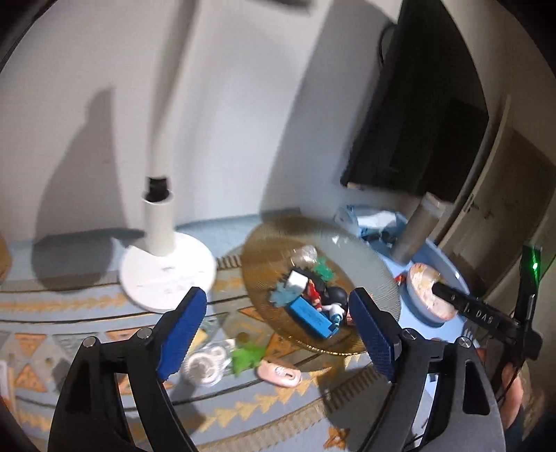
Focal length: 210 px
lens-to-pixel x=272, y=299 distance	31.0 cm
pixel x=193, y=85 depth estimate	23.6 cm
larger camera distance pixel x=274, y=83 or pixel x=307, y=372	Pixel x=274, y=83
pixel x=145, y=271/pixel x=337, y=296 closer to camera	Pixel x=145, y=271
